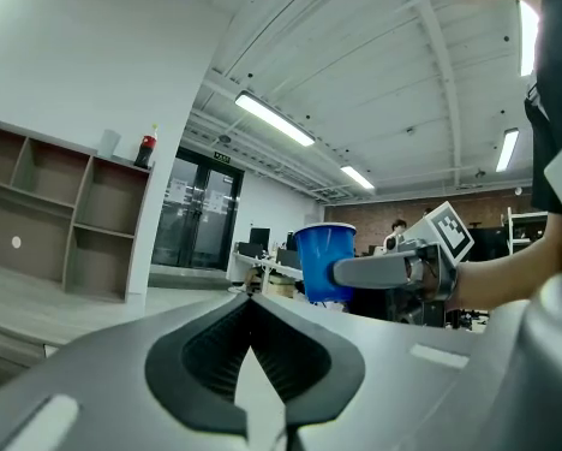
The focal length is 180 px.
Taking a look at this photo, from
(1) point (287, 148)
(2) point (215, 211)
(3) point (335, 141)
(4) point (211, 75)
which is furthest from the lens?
(2) point (215, 211)

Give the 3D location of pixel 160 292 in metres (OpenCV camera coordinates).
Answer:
(-1.806, 1.085, 2.349)

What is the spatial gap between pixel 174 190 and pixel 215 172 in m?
0.987

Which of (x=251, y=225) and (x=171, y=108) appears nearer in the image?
(x=171, y=108)

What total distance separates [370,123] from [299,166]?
1724 mm

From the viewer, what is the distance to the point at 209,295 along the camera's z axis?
2912 millimetres

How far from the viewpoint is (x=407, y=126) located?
2238 mm

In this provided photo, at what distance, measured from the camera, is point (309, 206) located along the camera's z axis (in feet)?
18.299

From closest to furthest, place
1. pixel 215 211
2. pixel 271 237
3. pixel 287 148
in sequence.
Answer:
pixel 287 148 → pixel 215 211 → pixel 271 237

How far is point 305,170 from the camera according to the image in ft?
12.904

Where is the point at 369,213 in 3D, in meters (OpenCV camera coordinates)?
(2.490, -0.306, 4.987)

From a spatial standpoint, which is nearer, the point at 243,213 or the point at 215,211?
the point at 215,211

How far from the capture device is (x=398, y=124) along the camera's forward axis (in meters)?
2.231

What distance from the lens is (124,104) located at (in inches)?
22.44

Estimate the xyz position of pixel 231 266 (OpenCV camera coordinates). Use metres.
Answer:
(-1.050, 0.893, 3.768)

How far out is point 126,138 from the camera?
0.608 m

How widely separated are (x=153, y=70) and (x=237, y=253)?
3.481 m

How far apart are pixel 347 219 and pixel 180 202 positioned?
4.537 meters

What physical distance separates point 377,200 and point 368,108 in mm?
3226

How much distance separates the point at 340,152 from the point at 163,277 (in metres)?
3.920

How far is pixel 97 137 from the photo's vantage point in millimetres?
512

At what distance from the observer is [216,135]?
305.1cm
